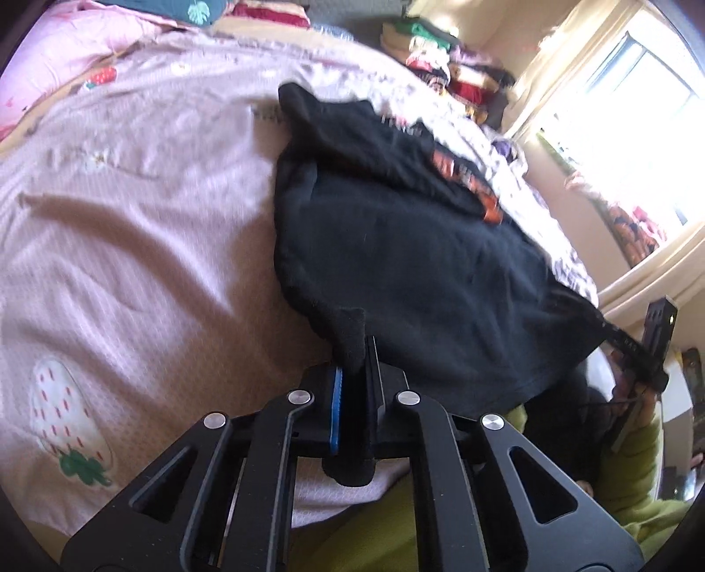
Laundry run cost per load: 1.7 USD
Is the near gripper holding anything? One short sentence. Yes, it's pinching a corner of the black fabric.
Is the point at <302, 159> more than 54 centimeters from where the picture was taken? nope
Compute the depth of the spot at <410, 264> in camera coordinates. 21.8 centimeters
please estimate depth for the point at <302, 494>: 12.2 centimeters
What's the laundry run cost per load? 1.7 USD
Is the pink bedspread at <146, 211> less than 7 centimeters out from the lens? nope
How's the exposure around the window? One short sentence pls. The window is blown out by bright daylight.
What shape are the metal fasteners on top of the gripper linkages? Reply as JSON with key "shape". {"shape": "round"}
